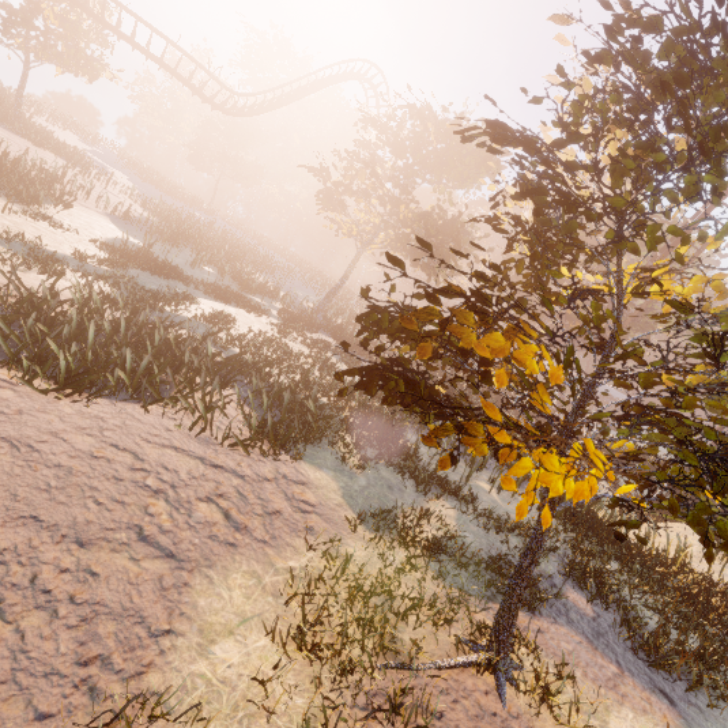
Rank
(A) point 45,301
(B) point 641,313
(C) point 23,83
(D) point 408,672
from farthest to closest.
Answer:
(B) point 641,313
(C) point 23,83
(A) point 45,301
(D) point 408,672

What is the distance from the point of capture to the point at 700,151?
146 inches

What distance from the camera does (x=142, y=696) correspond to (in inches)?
157

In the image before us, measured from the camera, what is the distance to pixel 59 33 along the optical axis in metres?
24.8

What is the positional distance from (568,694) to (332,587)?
340cm

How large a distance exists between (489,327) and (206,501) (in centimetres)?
505

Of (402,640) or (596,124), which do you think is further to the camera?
(402,640)

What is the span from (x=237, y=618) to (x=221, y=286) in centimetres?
1763

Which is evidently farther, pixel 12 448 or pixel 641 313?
pixel 641 313

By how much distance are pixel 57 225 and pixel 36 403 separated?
1477 cm

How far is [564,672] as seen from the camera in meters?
6.41

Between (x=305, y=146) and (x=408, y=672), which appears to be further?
(x=305, y=146)

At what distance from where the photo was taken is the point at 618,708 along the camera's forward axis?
607 centimetres

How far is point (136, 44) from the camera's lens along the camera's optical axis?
25518 millimetres

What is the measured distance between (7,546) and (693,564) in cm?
1807

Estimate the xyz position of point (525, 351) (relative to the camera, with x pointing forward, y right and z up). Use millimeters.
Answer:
(3416, 1273, 106)

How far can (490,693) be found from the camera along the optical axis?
562 centimetres

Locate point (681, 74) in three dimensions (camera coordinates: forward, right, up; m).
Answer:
(3.39, 2.58, 2.36)

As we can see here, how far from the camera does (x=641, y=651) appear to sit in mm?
7526

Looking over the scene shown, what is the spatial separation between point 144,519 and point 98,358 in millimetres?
4808

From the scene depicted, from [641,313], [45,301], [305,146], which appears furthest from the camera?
[305,146]

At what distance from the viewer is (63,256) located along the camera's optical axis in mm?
14672

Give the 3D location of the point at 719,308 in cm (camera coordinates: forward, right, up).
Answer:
(539, 444, 71)
